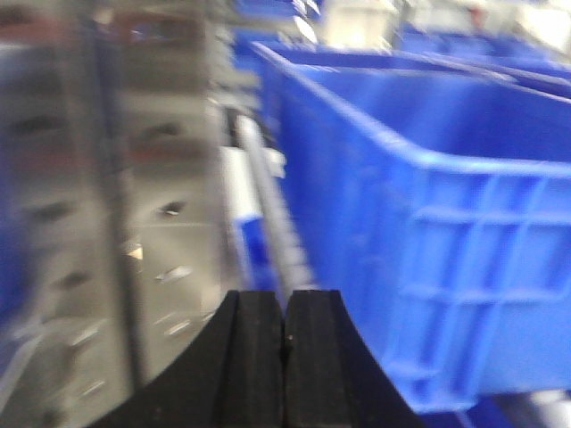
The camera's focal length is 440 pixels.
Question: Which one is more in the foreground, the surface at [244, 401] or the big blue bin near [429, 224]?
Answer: the surface at [244, 401]

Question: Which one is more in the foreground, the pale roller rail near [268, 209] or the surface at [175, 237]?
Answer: the surface at [175, 237]

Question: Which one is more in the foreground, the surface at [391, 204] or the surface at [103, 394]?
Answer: the surface at [391, 204]

